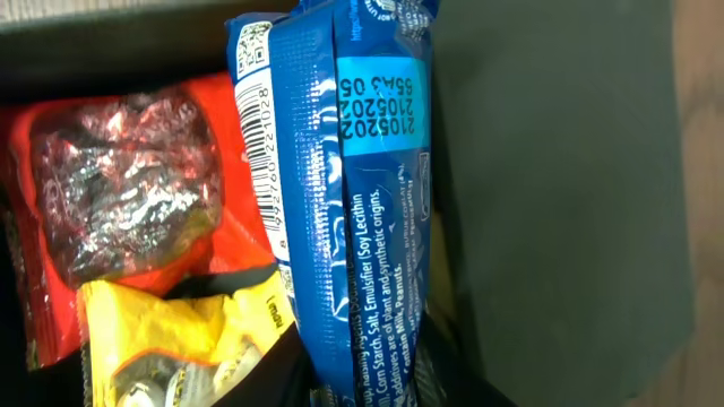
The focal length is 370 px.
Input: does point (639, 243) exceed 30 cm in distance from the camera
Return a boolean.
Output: False
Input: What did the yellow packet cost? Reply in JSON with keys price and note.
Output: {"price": null, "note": "can't tell the purchase price from the photo"}
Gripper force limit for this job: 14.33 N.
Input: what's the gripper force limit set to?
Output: 14.33 N
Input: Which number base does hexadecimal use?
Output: Base 16
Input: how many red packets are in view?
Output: There is one red packet, on the left.
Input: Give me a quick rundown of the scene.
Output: A long packet with printed text and a barcode is in the foreground, with dark gripper tips at the bottom edge. Behind it on the left are other packets with clear windows, lying in a dark container. A plain dark grey surface fills much of the right side, with a brownish surface at the far right.
